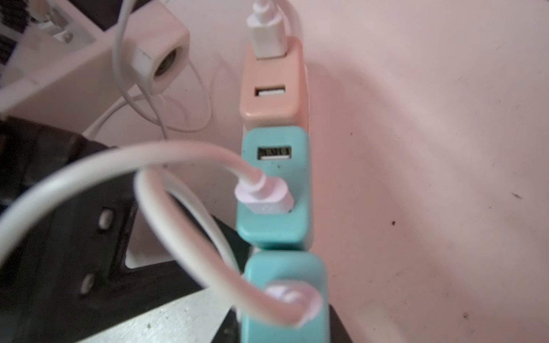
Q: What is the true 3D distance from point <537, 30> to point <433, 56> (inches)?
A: 2.8 in
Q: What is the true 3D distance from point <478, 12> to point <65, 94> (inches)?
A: 10.4 in
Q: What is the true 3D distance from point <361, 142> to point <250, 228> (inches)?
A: 4.3 in
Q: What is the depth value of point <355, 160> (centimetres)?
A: 15.7 cm
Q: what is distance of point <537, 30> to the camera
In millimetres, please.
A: 166 mm
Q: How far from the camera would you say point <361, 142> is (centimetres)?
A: 16.0 cm
